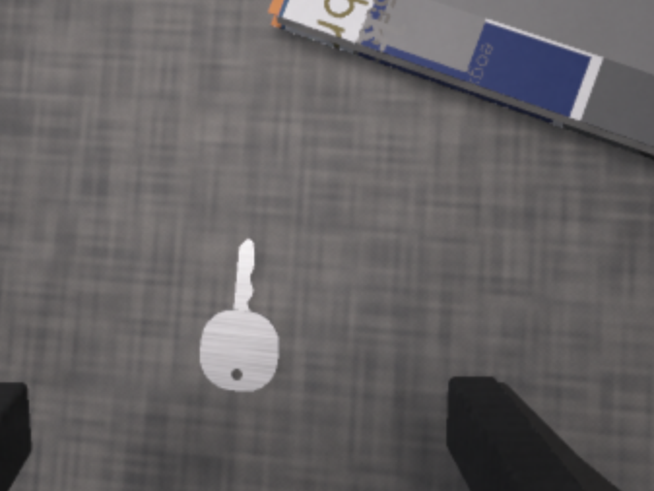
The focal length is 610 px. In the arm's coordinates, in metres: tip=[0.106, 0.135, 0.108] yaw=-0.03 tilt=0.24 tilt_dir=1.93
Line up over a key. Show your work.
Key: pixel (239, 338)
Where the gripper would land: (273, 315)
Offset right in the picture ~ -0.012 m
Offset up in the picture ~ -0.008 m
Picture right, in the arm's axes = (cos(yaw), sin(yaw)) = (cos(-0.03), sin(-0.03)) = (1.000, -0.030)
Picture up, in the arm's axes = (-sin(yaw), cos(yaw)) = (0.030, 1.000)
Move = offset right * picture right + offset up * picture up = -0.012 * (1.000, -0.030) + (-0.008) * (0.030, 1.000) = (-0.012, -0.008) m
Target = tip + move = (0.106, 0.135) + (-0.012, -0.008) = (0.094, 0.127) m
Length of the move = sqrt((-0.012)**2 + (-0.008)**2) = 0.014 m
Lined up before moving (within 0.02 m)? 0.014 < 0.02, so yes
